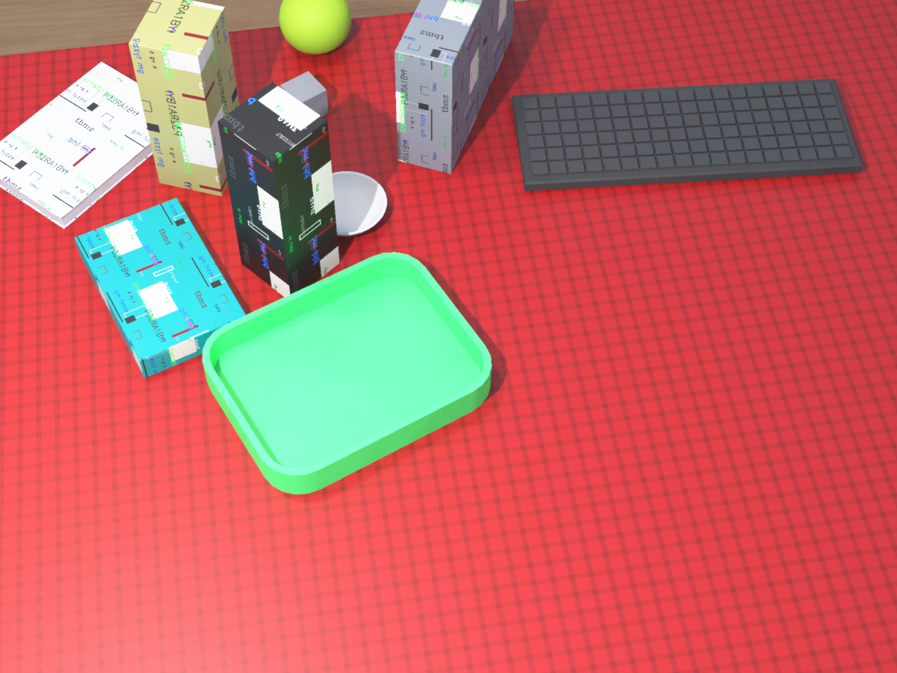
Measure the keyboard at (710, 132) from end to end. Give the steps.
Actual size: about 35.9 cm
Edge pixels: (517, 143), (849, 125)
Size in pixels = sqrt((849 - 517)^2 + (143 - 125)^2) = 332 px
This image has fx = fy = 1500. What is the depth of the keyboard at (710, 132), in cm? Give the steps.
Depth = focal length * actual size / size in pixels = 1500 * 35.9 / 332 = 162.2 cm
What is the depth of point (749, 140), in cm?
159.0
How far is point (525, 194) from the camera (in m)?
1.567
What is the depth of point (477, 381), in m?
1.387
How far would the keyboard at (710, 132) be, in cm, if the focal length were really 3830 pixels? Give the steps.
Depth = focal length * actual size / size in pixels = 3830 * 35.9 / 332 = 414.1 cm
